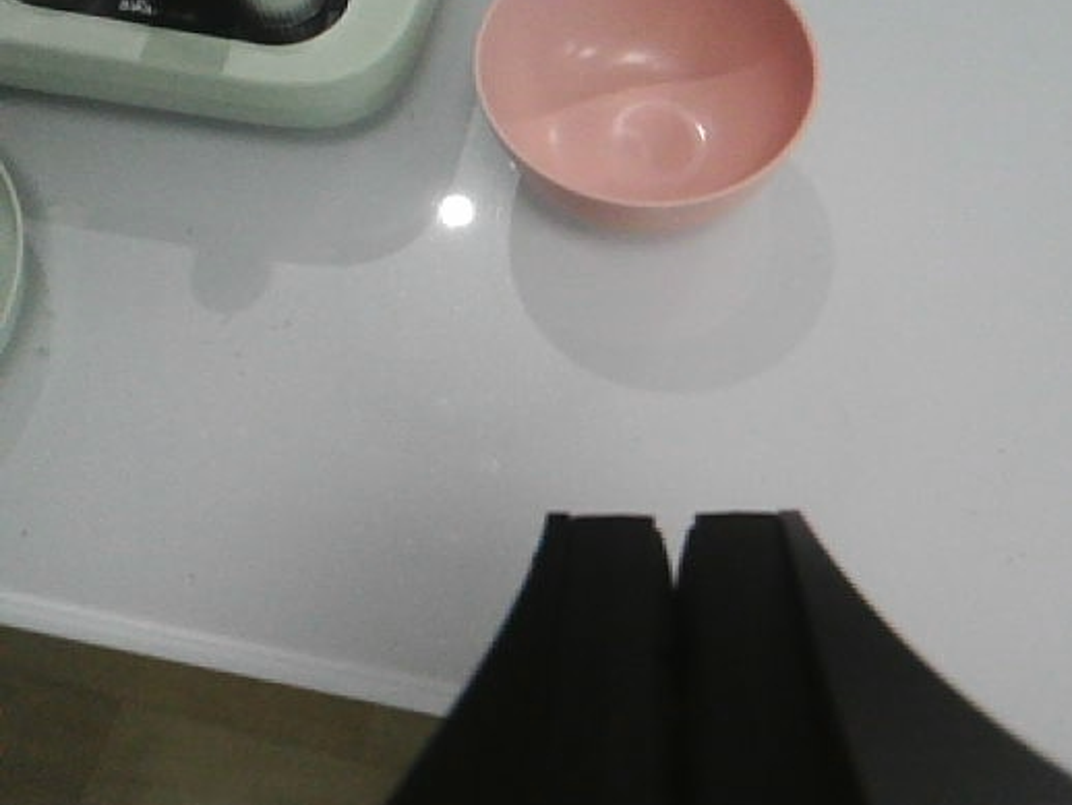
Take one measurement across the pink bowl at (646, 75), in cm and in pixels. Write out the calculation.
Physical size: about 13.5 cm
Opposite edges: (477, 72), (816, 72)
Apparent size = 816 - 477 = 339 px
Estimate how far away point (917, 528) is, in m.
0.377
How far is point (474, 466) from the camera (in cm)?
37.9
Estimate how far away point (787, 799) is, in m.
0.073
